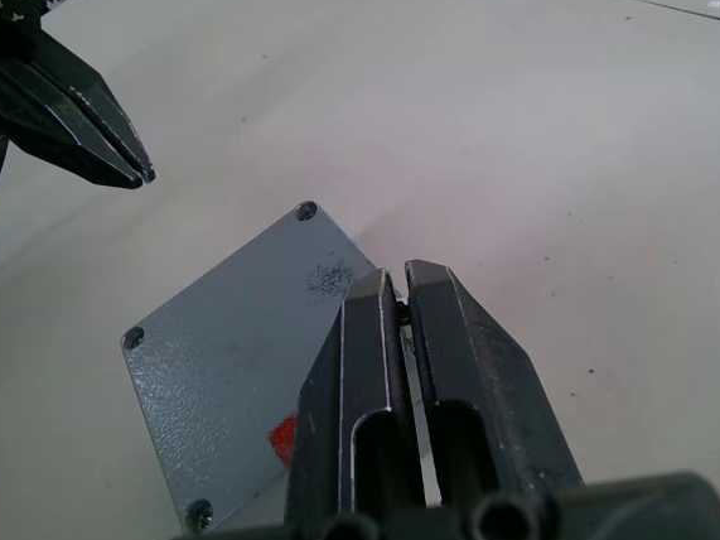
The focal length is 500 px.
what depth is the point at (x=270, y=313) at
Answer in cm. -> 13.5 cm
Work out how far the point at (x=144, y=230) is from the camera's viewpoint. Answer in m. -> 0.258 m
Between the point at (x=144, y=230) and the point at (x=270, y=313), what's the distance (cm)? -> 15.6 cm
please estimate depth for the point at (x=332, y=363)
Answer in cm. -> 7.7 cm
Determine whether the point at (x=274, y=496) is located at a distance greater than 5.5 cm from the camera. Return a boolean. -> True
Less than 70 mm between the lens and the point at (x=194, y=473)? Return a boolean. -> False
